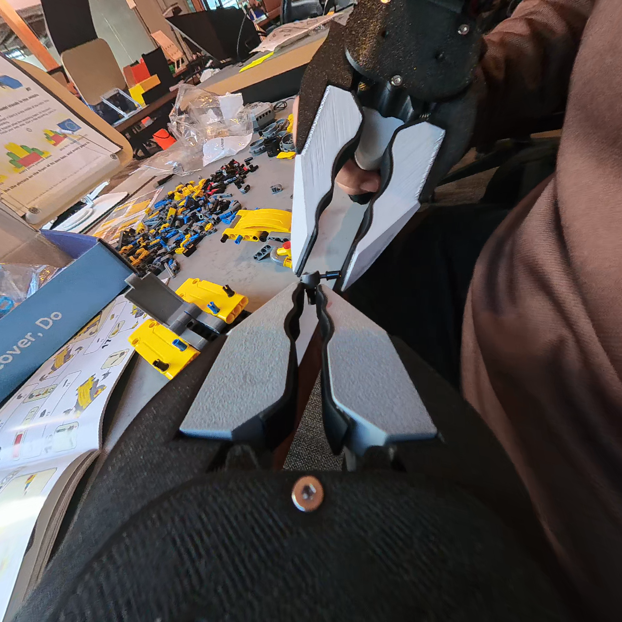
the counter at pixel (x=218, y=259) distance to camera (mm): 294
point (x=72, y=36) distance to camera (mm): 1390
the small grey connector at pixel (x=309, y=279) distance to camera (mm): 139
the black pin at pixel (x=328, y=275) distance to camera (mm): 148
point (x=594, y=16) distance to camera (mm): 126
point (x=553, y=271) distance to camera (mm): 131
